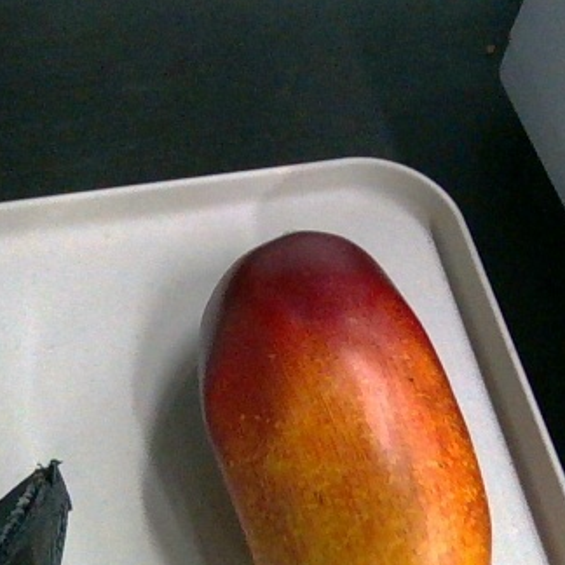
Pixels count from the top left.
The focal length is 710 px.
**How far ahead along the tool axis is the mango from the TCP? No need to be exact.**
4 centimeters

